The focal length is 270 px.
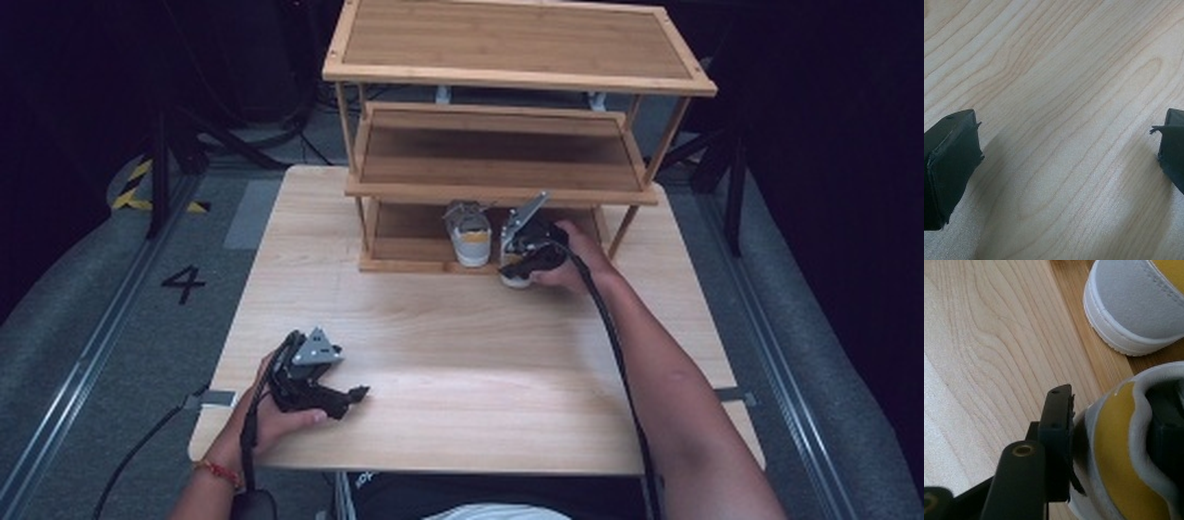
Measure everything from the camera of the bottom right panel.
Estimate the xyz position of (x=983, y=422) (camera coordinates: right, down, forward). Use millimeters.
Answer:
(-38, 18, 147)

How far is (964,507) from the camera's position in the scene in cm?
6.5

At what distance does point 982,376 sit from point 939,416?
3.1 centimetres

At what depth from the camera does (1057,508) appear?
139 mm

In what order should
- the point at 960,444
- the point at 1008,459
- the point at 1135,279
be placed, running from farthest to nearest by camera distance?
the point at 960,444, the point at 1135,279, the point at 1008,459

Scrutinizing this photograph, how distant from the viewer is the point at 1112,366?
0.154m

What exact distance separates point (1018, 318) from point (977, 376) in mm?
42

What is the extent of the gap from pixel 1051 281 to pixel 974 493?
0.137 meters

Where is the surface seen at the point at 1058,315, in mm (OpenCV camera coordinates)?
(3, -45, 162)

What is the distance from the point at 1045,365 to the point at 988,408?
40mm

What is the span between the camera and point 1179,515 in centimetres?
6.9

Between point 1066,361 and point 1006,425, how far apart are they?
0.161ft

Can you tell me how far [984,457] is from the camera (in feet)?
0.469

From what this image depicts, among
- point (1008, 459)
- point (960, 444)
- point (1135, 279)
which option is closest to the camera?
point (1008, 459)

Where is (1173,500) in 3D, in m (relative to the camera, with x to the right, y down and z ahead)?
(0.033, 0.030, 0.069)

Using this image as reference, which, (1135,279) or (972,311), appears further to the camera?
(972,311)

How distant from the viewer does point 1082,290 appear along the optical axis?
162 millimetres

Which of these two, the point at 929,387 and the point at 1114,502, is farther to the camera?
the point at 929,387

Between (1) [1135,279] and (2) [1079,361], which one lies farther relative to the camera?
(2) [1079,361]

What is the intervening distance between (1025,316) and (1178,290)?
3.53 inches

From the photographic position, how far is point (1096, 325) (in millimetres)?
139

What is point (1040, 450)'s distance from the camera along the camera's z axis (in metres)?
0.072

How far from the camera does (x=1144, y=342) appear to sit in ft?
0.419
